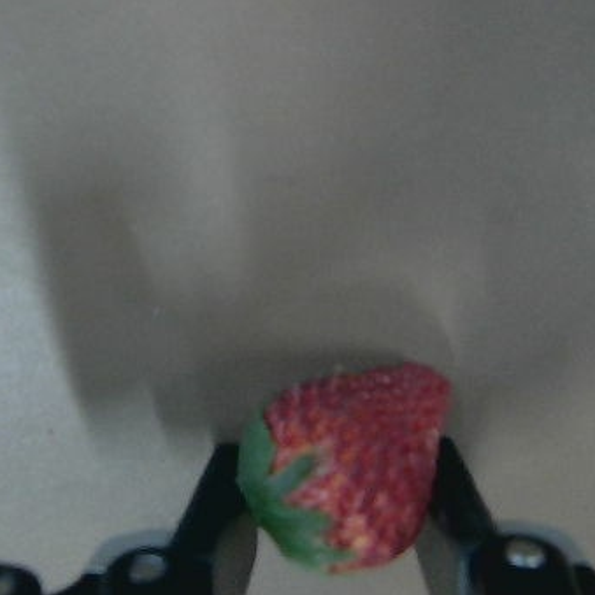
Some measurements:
Find the true width of the strawberry.
A. 17.9 centimeters
B. 3.2 centimeters
C. 10.1 centimeters
D. 5.7 centimeters

B.

